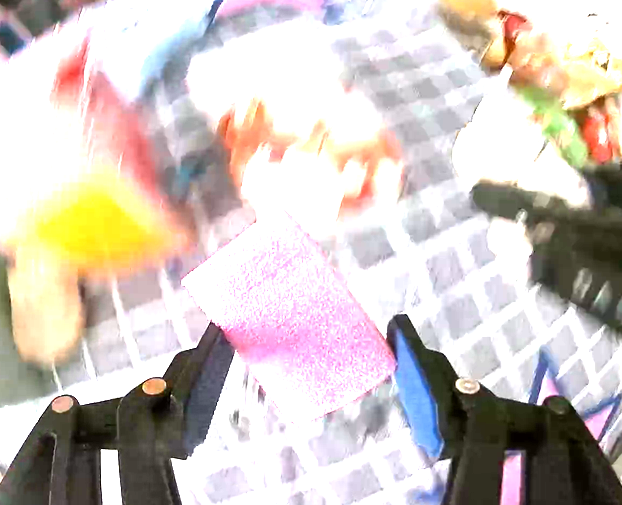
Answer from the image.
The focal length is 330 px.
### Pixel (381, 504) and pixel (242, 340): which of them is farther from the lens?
pixel (381, 504)

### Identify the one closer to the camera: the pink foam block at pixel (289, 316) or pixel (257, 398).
the pink foam block at pixel (289, 316)

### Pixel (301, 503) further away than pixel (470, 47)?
no

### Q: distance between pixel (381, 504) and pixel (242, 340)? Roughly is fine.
20 centimeters

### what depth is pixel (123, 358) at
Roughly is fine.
21 centimeters

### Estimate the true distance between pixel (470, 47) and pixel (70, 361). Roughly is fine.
66 centimeters

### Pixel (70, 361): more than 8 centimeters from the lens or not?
yes

